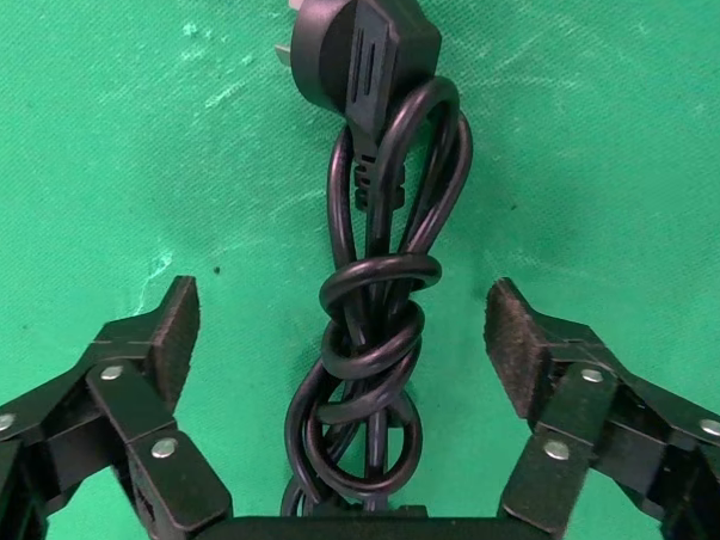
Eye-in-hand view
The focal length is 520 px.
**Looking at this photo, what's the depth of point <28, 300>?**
20.0cm.

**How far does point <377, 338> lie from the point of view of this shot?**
15.8cm.

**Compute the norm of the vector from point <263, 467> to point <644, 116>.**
19.6cm.

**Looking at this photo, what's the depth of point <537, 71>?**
16.5cm.

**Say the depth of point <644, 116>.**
16.9cm.

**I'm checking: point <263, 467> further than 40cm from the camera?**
No.

